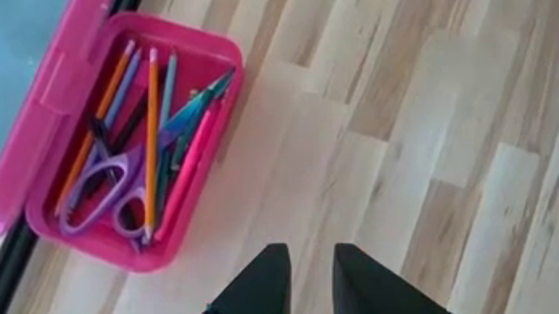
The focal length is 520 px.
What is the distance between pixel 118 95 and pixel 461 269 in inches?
13.47

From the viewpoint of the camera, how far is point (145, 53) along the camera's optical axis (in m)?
0.505

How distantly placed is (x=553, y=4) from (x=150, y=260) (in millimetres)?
426

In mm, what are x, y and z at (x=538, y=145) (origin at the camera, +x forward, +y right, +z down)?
(450, 222, -9)

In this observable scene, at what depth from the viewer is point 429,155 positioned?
1.505 ft

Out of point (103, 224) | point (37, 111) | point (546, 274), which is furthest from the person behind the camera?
point (103, 224)

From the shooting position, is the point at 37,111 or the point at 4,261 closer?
the point at 37,111

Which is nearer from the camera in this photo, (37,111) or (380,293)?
(380,293)

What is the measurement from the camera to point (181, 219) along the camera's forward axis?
0.452 metres

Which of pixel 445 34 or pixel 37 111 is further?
pixel 445 34

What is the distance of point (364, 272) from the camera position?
0.091m

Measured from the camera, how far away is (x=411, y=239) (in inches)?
17.43

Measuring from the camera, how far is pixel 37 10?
4.988ft

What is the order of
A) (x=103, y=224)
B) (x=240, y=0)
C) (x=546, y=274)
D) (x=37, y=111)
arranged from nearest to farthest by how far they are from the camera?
(x=37, y=111) < (x=546, y=274) < (x=103, y=224) < (x=240, y=0)

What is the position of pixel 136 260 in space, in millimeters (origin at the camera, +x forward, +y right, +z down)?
(445, -124, 89)

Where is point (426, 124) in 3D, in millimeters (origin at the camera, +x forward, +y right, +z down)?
(466, 129, -28)

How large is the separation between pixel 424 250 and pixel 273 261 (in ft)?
1.212

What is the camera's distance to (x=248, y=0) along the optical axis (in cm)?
51.6

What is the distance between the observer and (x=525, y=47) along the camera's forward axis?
1.553 feet

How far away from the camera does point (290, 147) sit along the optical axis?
474mm

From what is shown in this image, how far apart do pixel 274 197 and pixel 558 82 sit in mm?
268

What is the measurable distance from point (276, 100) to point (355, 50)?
0.087m

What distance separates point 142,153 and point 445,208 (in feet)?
0.885
